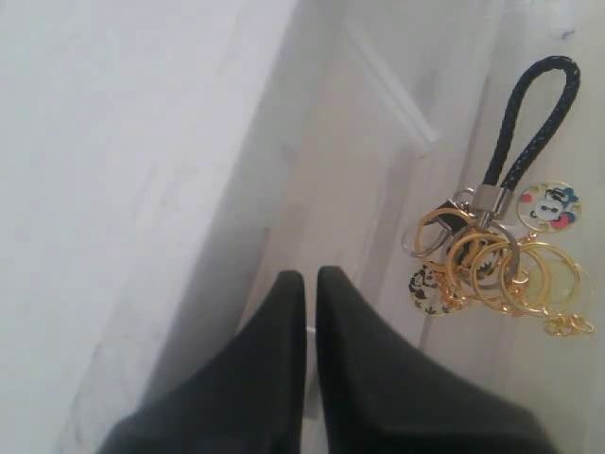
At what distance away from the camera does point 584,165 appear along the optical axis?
29.3 cm

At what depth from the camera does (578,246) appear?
0.275m

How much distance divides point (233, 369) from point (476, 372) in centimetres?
25.3

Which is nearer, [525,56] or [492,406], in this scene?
[492,406]

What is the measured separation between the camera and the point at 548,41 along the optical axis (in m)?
0.330

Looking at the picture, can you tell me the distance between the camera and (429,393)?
0.062 meters

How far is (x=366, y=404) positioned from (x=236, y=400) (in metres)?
0.017

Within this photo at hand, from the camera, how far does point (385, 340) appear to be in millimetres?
78

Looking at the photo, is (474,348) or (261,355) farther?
(474,348)

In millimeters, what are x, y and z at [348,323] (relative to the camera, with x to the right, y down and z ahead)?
(9, 21, 85)

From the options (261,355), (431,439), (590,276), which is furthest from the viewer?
(590,276)

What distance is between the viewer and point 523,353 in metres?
0.272

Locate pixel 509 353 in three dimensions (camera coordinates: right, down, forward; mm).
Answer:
(123, 87, 276)

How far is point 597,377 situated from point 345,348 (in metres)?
0.237

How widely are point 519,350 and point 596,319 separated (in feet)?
0.146

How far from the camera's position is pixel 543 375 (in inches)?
10.33

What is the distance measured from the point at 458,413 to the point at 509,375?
248mm

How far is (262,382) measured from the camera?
6.7 cm

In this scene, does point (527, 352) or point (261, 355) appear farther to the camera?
point (527, 352)

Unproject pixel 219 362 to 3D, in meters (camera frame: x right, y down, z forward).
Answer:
(-0.013, 0.025, 0.074)

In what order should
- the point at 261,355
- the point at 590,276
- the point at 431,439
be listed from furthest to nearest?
1. the point at 590,276
2. the point at 261,355
3. the point at 431,439

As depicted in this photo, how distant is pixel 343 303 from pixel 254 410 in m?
0.036

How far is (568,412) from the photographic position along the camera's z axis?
249 mm
